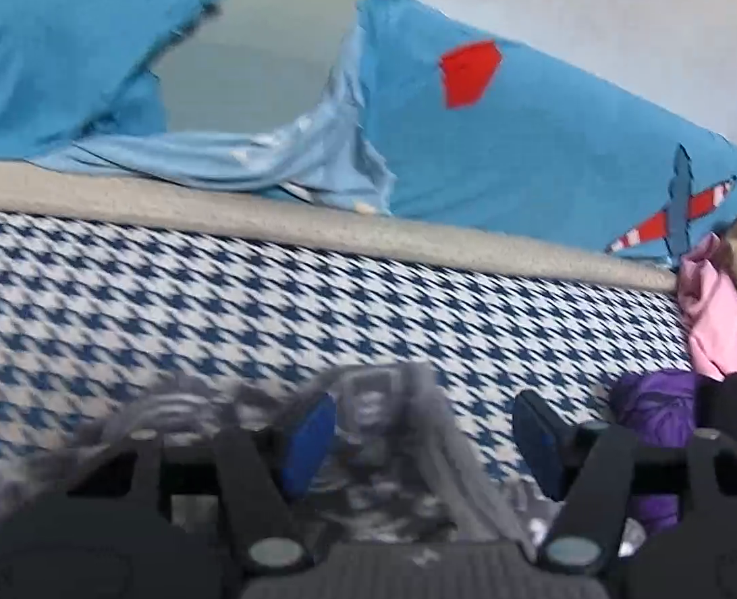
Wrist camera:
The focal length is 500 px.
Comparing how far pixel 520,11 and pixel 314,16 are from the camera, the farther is pixel 520,11.
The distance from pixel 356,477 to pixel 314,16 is 30.2cm.
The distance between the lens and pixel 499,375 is 33.9cm.
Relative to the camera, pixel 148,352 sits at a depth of 27.2cm.
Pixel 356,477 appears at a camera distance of 20.1cm.
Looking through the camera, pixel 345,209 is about 38.0cm away.
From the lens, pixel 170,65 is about 30.9cm away.
